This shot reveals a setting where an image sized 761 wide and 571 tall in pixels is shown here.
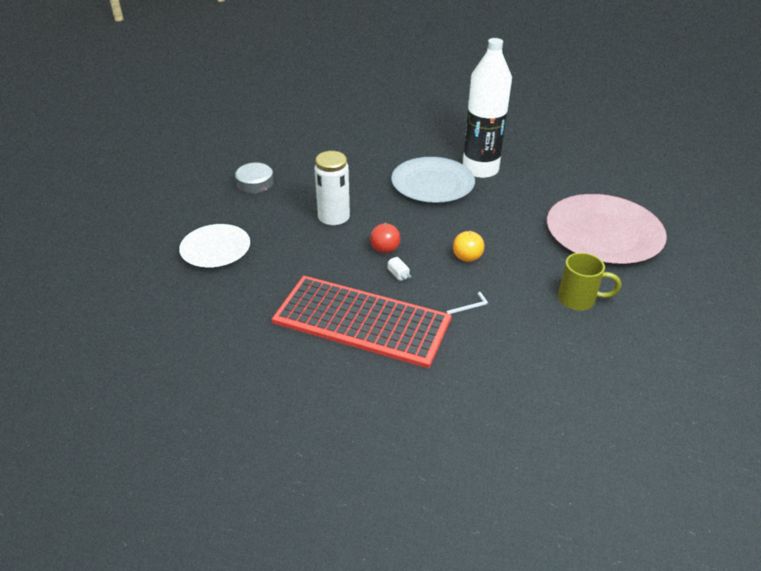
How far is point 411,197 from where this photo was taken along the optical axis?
5.075ft

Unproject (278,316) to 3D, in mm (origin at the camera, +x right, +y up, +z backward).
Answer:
(-186, -57, -1232)

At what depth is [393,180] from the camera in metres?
1.569

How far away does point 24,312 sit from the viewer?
4.127 ft

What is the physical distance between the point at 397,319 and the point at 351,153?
62.2 cm

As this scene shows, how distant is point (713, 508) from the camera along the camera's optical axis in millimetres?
962

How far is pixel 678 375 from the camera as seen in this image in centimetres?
114.9

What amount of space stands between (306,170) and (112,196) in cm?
45.0

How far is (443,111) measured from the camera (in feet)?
6.118

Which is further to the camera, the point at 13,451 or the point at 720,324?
the point at 720,324

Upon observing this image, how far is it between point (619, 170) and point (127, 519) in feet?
4.300

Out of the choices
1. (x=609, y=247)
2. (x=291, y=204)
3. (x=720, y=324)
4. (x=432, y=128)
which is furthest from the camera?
(x=432, y=128)

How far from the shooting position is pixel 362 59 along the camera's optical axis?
83.52 inches

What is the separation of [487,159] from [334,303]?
0.572m

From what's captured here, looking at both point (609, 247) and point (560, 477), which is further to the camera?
point (609, 247)

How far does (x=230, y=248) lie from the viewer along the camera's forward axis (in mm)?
1397

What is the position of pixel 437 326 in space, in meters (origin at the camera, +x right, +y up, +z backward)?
(0.103, -0.073, -1.211)

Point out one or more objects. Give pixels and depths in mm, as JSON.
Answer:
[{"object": "mug", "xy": [584, 286], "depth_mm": 1230}]
